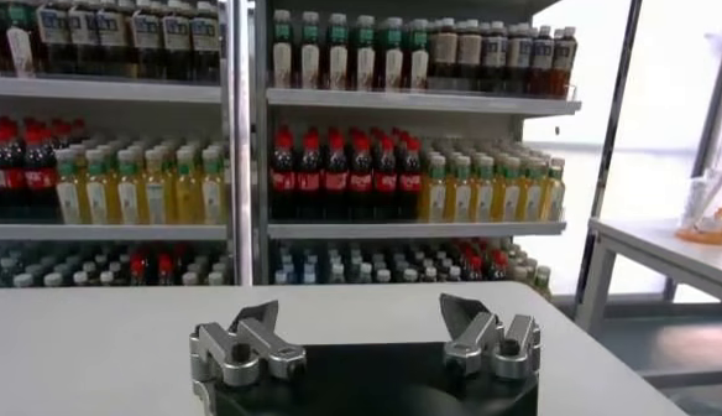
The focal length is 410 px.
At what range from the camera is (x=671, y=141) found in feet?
6.403

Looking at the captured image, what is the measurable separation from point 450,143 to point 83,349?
4.097 feet

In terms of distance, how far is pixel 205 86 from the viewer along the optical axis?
1.032 meters

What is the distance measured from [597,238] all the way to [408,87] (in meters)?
0.653

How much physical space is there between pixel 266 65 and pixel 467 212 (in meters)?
0.691

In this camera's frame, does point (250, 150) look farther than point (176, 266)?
No

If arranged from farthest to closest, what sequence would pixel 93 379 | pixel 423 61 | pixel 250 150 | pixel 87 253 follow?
pixel 87 253, pixel 423 61, pixel 250 150, pixel 93 379

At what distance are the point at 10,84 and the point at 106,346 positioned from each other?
903 millimetres

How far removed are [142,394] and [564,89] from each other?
126.7cm

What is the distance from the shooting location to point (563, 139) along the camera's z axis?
1783 millimetres

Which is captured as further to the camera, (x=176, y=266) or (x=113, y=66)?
(x=176, y=266)

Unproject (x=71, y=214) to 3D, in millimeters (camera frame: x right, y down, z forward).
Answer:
(-762, 18, 1053)

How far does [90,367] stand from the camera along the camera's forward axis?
40.1cm

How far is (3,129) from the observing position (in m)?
1.054

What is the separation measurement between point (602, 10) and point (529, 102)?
0.850 m

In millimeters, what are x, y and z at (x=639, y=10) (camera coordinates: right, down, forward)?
(700, -495, 1052)

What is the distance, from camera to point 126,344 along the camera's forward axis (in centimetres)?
44.0

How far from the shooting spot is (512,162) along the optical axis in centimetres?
119.5

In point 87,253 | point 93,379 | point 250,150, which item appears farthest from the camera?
point 87,253

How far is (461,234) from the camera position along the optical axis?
119.7 centimetres

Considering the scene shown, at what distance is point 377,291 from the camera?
0.599m

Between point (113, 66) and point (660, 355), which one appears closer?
point (113, 66)

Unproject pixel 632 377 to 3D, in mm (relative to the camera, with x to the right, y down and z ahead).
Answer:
(289, 180, 434)
